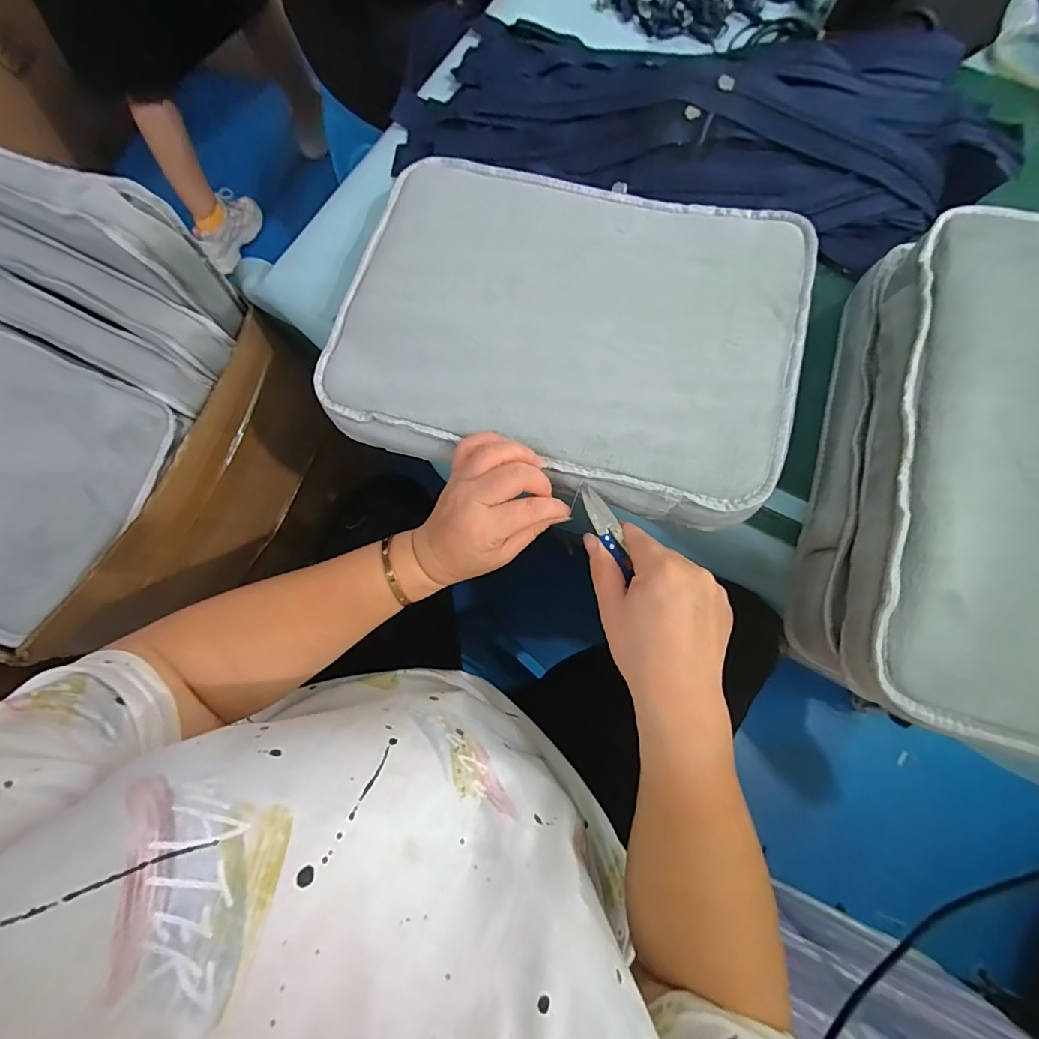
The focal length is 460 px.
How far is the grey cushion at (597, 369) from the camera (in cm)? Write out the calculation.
Opposite edges: (339, 308), (798, 397)
Physical span ≈ 37.8 cm
Span in pixels = √((798 - 339)² + (397 - 308)²) = 468 px
Distance from the camera = focal length × physical span / span in pixels = 460 × 37.8 / 468 = 37.2 cm
